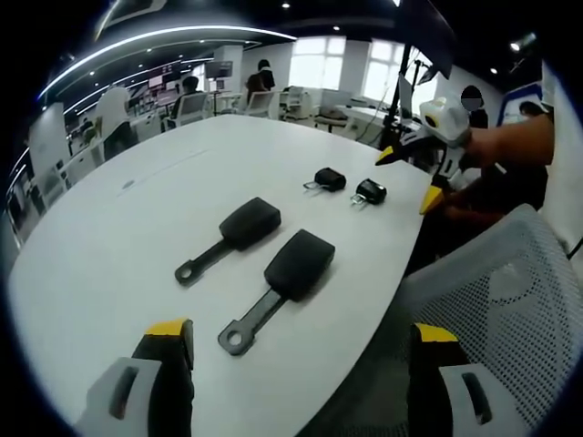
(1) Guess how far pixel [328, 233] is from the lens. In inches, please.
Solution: 10.7 in
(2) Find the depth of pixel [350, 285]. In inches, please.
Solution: 8.3 in
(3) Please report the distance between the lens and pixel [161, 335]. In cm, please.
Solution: 6.7 cm
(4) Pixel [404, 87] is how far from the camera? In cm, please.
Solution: 69.7 cm
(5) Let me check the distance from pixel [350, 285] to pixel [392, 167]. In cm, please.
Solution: 43.5 cm
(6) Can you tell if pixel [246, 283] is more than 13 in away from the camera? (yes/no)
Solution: No
